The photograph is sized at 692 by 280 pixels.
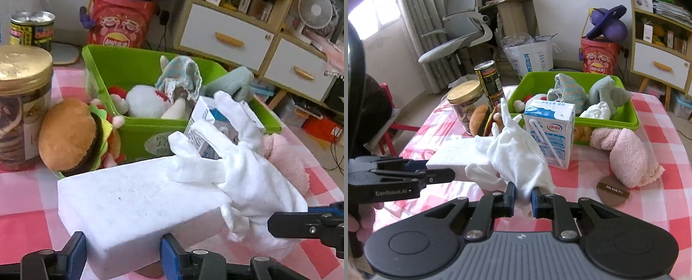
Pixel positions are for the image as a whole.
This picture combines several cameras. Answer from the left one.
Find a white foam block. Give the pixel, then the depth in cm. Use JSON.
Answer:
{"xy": [137, 206], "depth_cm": 14.5}

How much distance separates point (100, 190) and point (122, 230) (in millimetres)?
30

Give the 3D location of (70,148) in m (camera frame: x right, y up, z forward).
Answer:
(-0.083, -0.006, 0.222)

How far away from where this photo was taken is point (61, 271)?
8.8 cm

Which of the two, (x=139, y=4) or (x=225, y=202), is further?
(x=139, y=4)

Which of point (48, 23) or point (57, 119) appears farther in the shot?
point (48, 23)

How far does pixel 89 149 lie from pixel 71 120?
0.029m

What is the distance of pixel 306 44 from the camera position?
1.125m

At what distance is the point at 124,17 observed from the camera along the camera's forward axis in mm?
1002

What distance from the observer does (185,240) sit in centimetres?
15.1

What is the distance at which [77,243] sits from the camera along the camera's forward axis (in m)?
0.114

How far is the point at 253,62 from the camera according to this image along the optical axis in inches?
44.22

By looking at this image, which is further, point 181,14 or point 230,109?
point 181,14

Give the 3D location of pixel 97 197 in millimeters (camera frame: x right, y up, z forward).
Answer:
(-40, -30, 145)

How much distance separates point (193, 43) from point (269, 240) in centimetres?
97.3

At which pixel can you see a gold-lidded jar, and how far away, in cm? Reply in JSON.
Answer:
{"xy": [12, 108], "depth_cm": 21.4}

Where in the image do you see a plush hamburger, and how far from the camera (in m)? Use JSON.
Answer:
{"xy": [72, 135], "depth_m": 0.222}

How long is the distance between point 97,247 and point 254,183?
116 mm

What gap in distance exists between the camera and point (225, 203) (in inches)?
6.63

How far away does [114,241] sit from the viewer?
0.399ft
